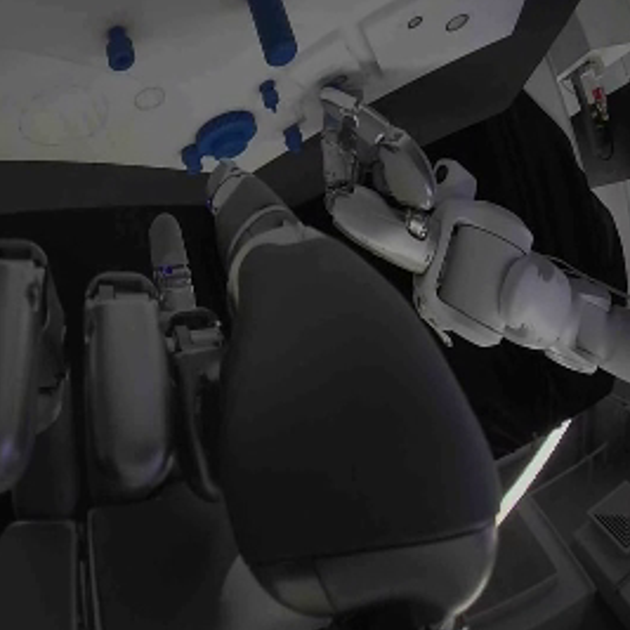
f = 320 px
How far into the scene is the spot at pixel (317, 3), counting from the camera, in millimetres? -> I'd say 165 millimetres.
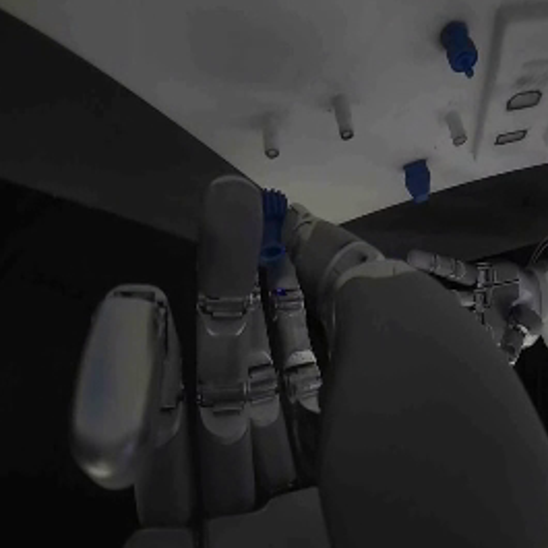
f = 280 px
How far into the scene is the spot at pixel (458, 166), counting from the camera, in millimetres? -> I'd say 196 millimetres.
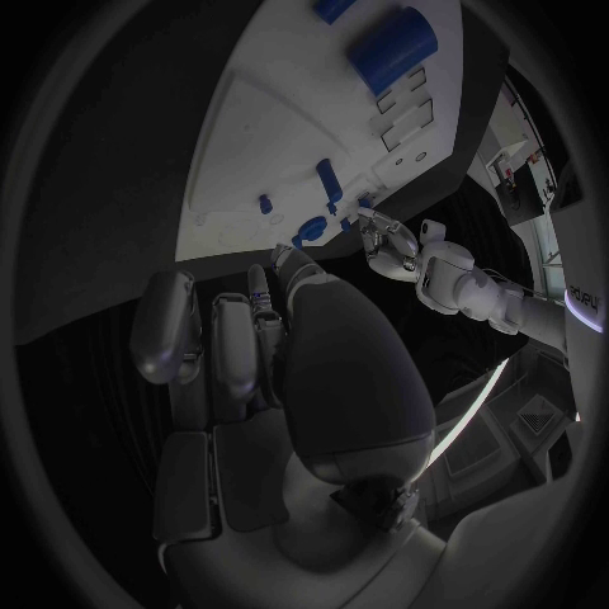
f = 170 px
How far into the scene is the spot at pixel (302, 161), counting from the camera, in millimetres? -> I'd say 149 millimetres.
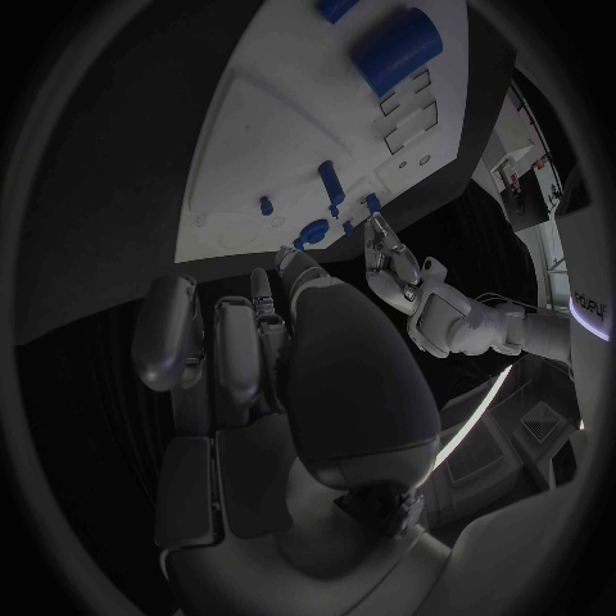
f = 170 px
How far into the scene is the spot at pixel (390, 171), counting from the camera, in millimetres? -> I'd say 217 millimetres.
